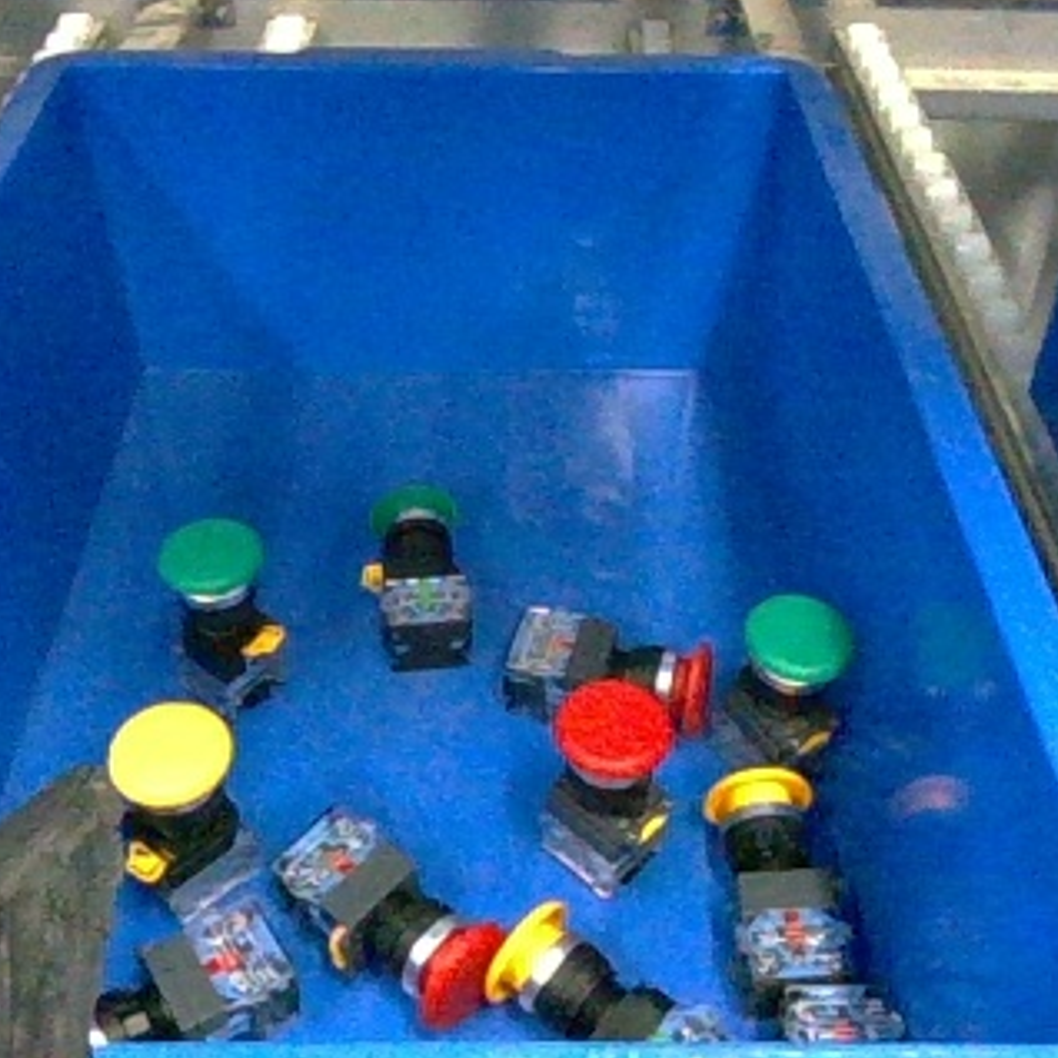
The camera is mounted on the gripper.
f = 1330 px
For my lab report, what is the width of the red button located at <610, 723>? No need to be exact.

To fit around the red button located at <610, 723>, the fingers should spread 39 millimetres.

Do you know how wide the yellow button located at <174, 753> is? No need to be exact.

The yellow button located at <174, 753> is roughly 39 millimetres across.

